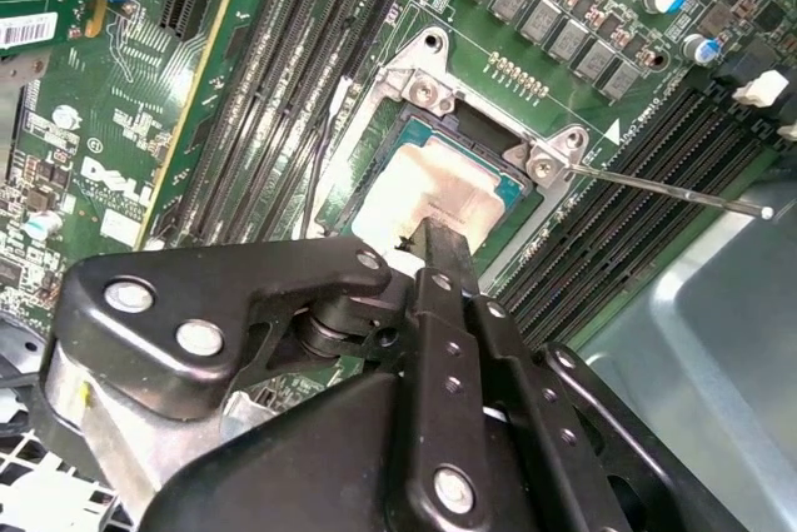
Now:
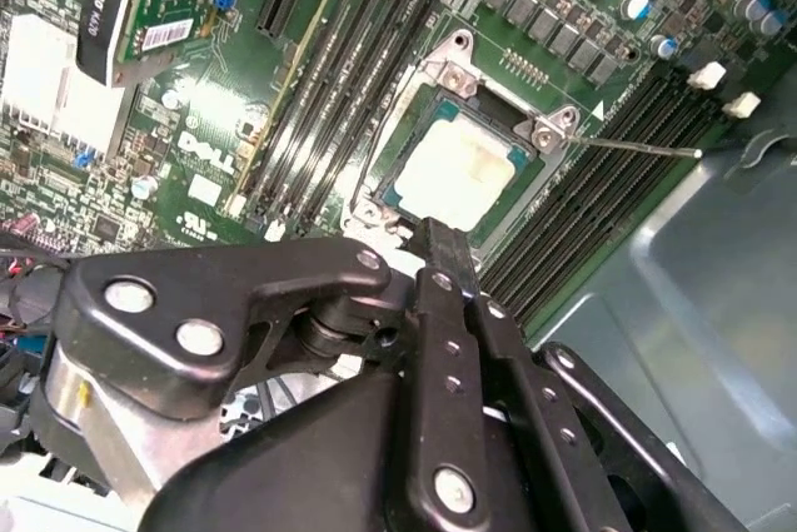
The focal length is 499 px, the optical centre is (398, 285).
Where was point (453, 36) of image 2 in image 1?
[422, 36]
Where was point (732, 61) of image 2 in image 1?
[793, 69]
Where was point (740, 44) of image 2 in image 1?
out of view
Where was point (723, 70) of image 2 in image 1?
[785, 82]
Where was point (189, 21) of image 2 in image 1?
[50, 16]
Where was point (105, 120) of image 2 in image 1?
out of view
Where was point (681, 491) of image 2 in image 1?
on the gripper
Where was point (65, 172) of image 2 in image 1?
out of view
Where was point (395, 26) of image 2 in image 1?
[345, 23]
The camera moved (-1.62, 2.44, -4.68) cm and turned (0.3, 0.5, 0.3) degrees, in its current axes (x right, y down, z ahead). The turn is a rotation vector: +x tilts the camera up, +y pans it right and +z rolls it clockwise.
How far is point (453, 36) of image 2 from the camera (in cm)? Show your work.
Same point in image 1: (422, 36)
Lens distortion: small
Corrected for the turn = (422, 36) rotated by (-0.3, -0.5, -0.3) degrees = (416, 39)
Disparity in x = 416 - 453 = -37 px
Pixels from centre = 416 - 398 = 18 px
Depth = (focal length * move right - pixels from centre * move ahead) / disparity = (499 * (-1.62) - 18 * (-4.68)) / (-37) = (-808.38 - (-84.24)) / (-37) = -724.14 / (-37) = 19.6 cm
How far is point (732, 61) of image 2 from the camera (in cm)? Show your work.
Same point in image 1: (793, 69)
Lens distortion: small
Corrected for the turn = (793, 69) rotated by (-0.3, -0.5, -0.3) degrees = (784, 72)
Disparity in x = 784 - 732 = 52 px
Pixels from centre = 784 - 398 = 386 px
Depth = (focal length * move right - pixels from centre * move ahead) / disparity = (499 * (-1.62) - 386 * (-4.68)) / 52 = (-808.38 - (-1806.48)) / 52 = 998.1 / 52 = 19.2 cm
